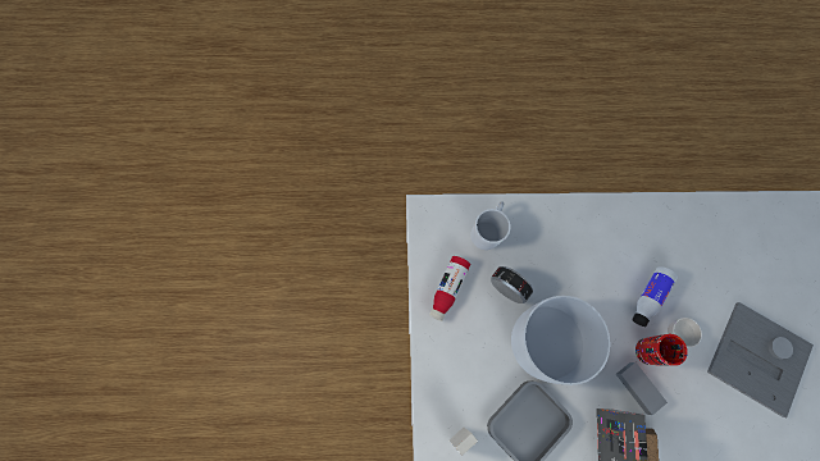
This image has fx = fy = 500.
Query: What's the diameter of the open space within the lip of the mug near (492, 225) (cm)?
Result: 6.6 centimetres.
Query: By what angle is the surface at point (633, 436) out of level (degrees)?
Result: 1 deg.
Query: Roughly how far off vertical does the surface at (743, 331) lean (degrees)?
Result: 90 deg.
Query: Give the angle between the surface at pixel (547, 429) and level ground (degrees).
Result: 0 deg.
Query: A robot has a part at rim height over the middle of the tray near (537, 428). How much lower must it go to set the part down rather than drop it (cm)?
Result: 2.2 centimetres.
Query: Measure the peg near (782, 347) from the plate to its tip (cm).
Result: 1.2 centimetres.
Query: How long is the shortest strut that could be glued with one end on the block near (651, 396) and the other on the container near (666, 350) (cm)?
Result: 1.8 centimetres.
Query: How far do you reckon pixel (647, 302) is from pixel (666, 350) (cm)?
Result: 10.1 centimetres.
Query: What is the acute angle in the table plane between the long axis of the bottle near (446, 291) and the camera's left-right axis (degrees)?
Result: 65 deg.
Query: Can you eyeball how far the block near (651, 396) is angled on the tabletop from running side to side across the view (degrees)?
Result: 55 deg.
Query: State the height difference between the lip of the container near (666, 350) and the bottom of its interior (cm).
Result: 8.2 centimetres.
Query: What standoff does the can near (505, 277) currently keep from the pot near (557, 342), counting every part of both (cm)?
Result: 1.3 centimetres.
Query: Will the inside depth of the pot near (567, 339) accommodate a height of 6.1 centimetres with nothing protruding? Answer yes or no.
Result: Yes.
